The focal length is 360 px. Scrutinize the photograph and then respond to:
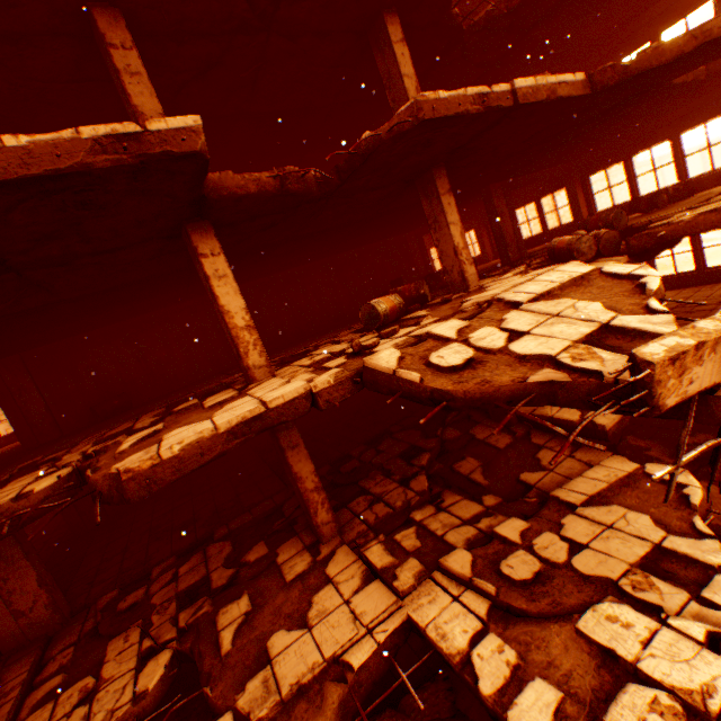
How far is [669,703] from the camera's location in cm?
287

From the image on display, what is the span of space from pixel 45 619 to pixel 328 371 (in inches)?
296

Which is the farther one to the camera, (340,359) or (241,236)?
(241,236)

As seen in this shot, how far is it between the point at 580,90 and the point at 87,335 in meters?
13.9

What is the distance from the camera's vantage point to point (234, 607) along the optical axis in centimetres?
564

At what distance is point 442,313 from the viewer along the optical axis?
6344 millimetres

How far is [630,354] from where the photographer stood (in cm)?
235

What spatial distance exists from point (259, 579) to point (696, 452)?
627 centimetres

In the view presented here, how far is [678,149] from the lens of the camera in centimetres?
1163

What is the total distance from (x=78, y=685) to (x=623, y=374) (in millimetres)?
8224

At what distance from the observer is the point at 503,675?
3480mm

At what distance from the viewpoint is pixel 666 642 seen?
3250mm

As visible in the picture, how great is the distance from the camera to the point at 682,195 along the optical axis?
11.0 meters

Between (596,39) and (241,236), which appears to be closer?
(241,236)

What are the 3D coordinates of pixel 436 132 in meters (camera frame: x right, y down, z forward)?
(1.22, -3.66, 5.78)

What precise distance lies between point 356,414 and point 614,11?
46.1ft

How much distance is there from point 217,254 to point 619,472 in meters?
7.62

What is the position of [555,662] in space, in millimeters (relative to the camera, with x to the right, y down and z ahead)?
(1887, 2920, 3480)

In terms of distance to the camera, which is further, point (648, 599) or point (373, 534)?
point (373, 534)

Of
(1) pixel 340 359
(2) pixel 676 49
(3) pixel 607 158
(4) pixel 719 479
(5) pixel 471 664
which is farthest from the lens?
(3) pixel 607 158

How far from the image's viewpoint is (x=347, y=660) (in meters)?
4.18

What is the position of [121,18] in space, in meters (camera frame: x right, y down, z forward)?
(-3.37, -4.81, 5.07)

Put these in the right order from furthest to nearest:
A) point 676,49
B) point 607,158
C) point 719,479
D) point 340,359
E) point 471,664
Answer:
point 607,158 → point 676,49 → point 340,359 → point 471,664 → point 719,479
